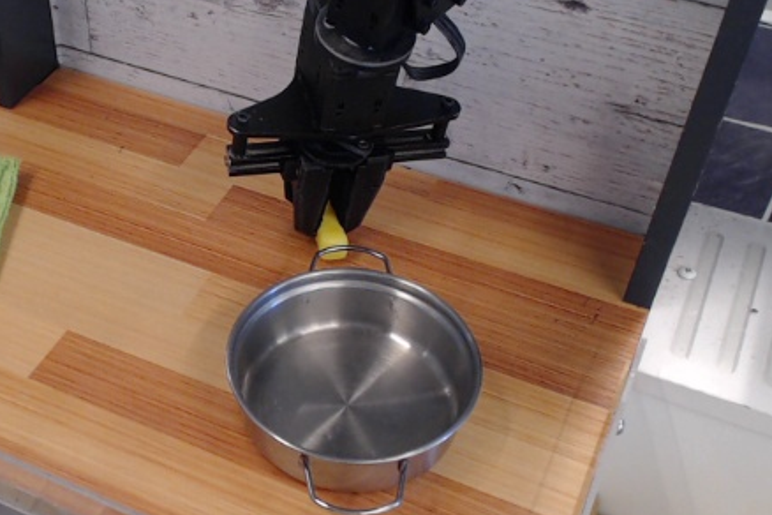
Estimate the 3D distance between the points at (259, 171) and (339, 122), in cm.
4.4
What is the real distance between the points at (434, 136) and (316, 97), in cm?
6.3
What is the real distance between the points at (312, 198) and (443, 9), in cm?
10.3
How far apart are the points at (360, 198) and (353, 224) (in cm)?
2.0
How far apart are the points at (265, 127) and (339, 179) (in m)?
0.07
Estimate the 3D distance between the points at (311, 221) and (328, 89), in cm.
7.6
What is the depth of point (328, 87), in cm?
43.1
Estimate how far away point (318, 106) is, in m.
0.45
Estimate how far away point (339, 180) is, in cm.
50.3
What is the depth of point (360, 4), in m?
0.40
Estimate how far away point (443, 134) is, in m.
0.48
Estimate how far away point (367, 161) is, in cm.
46.6
